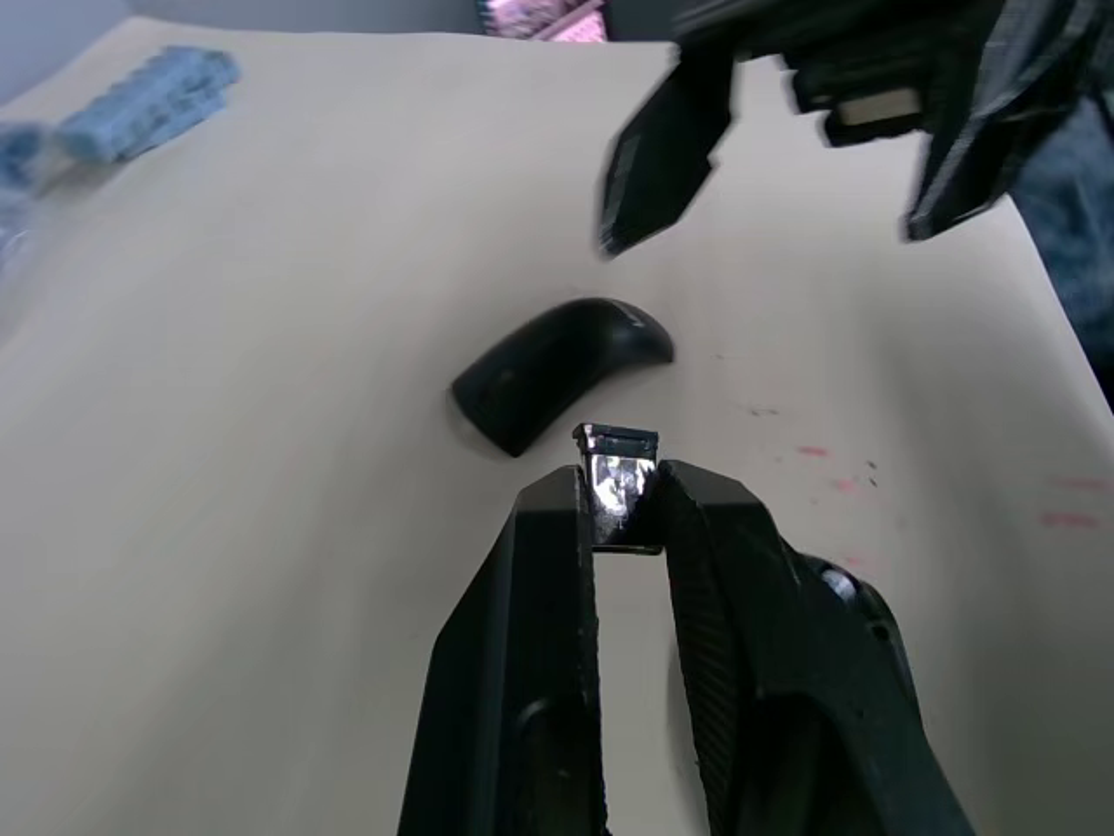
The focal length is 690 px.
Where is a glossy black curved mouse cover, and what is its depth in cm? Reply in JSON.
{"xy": [512, 392], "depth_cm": 30.8}
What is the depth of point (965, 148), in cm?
10.8
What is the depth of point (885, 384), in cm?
32.2
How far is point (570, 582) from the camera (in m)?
0.070
